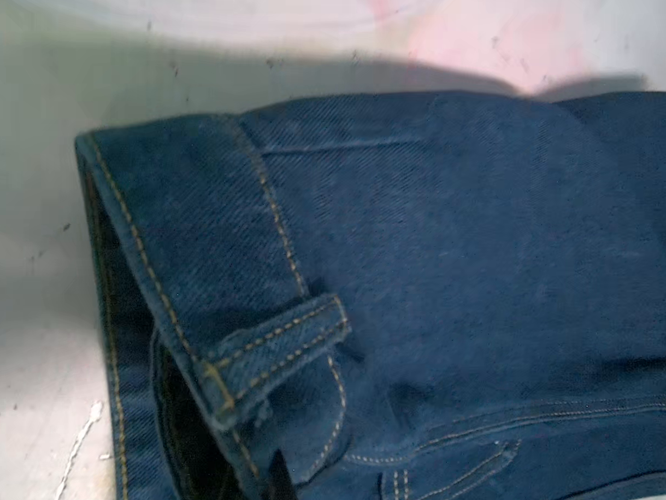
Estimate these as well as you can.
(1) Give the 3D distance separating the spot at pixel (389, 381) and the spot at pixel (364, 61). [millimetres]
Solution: roughly 139 mm
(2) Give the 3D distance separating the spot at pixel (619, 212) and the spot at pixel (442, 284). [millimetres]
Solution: roughly 146 mm
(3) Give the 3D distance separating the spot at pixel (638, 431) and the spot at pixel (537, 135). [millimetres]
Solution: roughly 233 mm
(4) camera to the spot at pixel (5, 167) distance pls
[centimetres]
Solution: Maybe 10.0 cm.
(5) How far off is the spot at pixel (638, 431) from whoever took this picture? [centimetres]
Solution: 31.8 cm or so.
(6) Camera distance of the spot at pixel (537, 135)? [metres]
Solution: Somewhere near 0.212 m.
